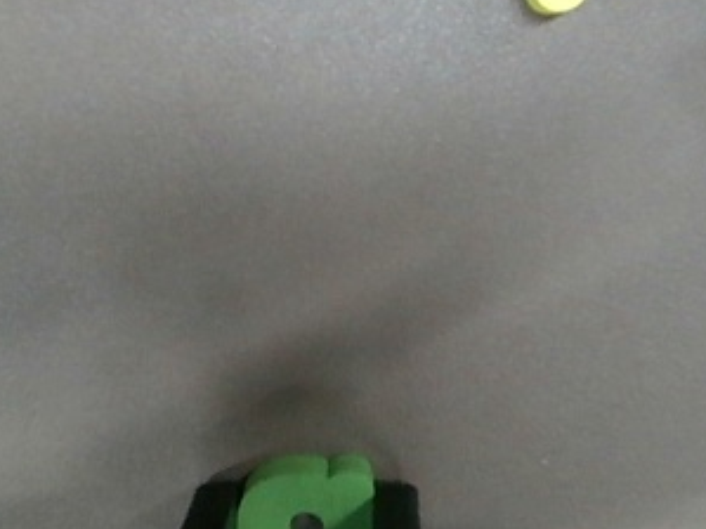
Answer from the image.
pixel (x=284, y=360) depth from viewpoint = 15 cm
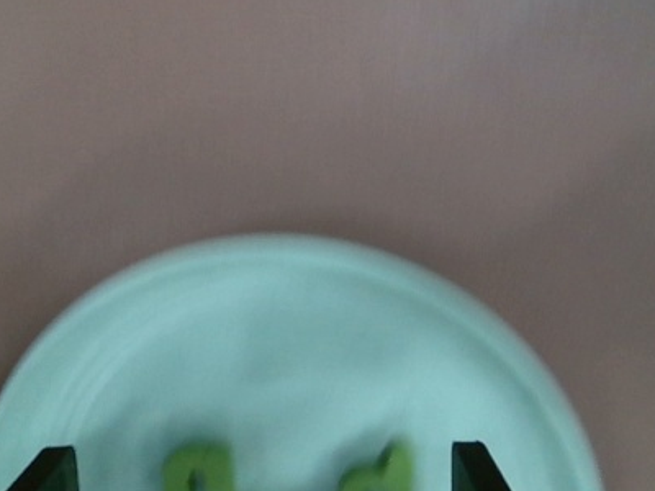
pixel (x=567, y=329) depth from viewpoint = 21 cm
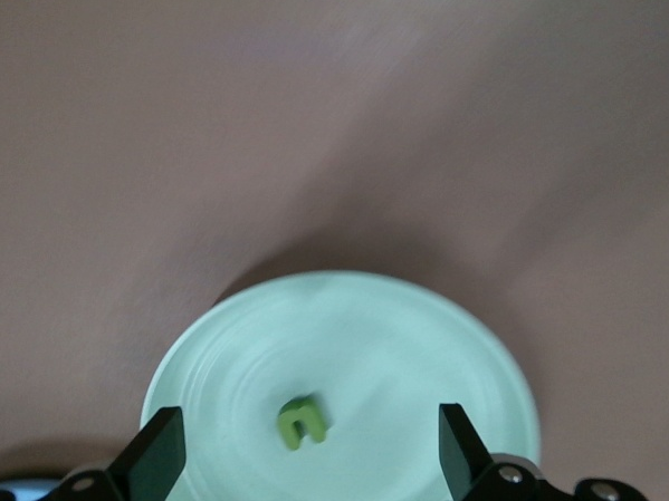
pixel (x=143, y=364) depth from viewpoint = 24 cm
